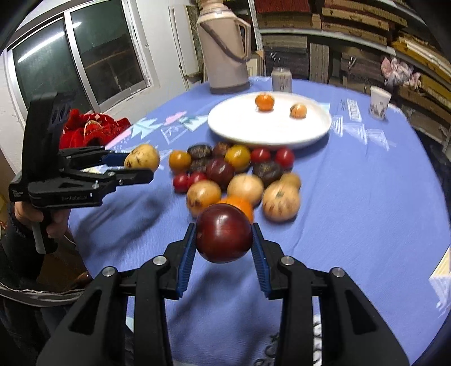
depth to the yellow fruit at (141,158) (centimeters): 17.5
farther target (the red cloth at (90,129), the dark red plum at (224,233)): red cloth
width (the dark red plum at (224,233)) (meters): 0.035
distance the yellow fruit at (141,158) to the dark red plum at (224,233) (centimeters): 13.2
